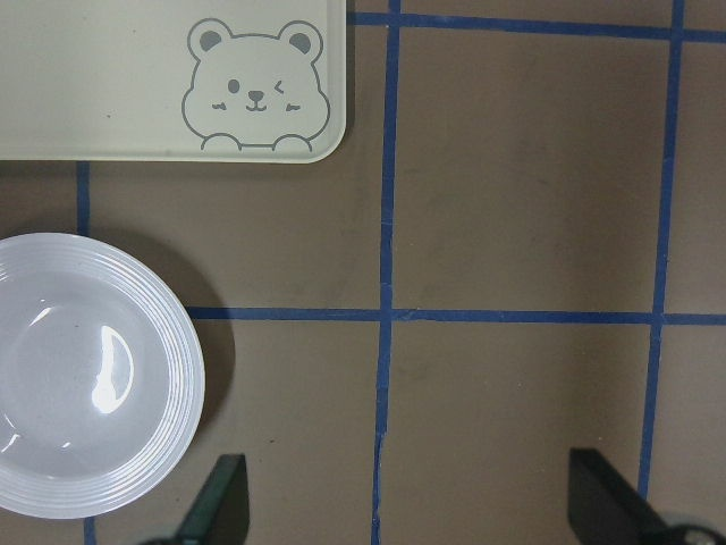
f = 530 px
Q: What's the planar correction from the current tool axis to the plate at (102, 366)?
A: 22.6 cm left, then 4.8 cm down.
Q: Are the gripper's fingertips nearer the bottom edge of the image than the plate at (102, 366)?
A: Yes.
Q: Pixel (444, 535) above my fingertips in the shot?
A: No.
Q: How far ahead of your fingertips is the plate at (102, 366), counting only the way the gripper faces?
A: 26.3 cm.
